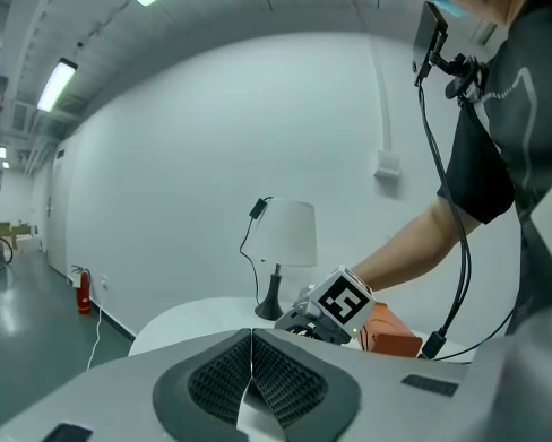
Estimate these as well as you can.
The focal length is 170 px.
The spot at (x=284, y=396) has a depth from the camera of 6.0 centimetres.
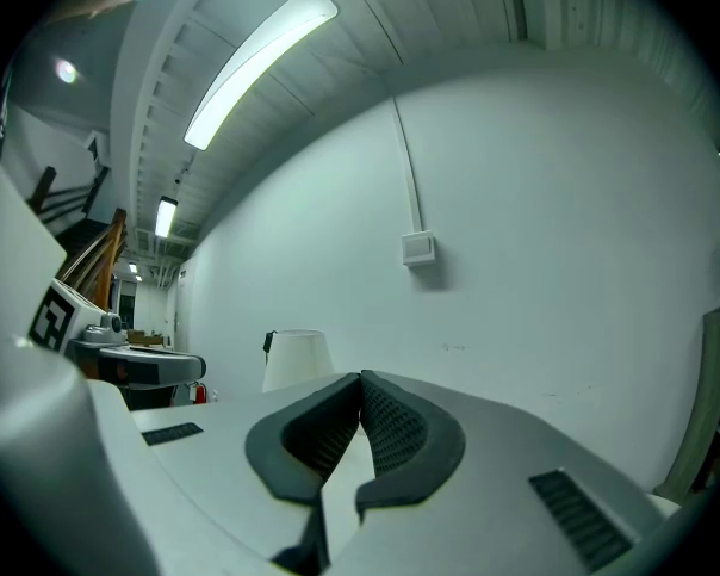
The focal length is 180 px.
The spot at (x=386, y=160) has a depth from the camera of 61.4 centimetres.
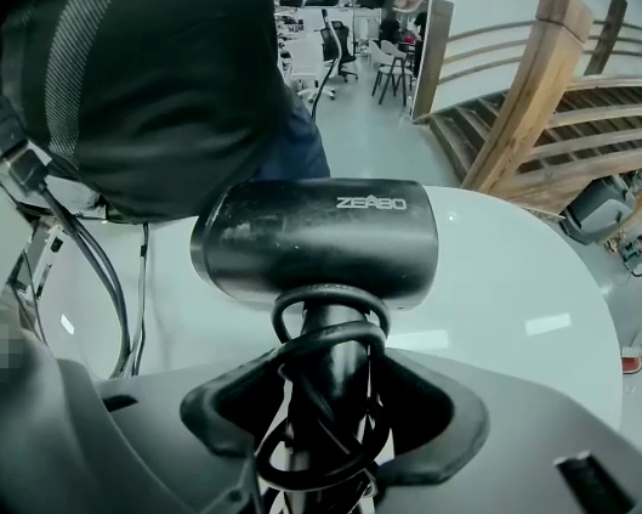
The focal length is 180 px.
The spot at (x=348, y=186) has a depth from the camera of 9.8 centimetres.
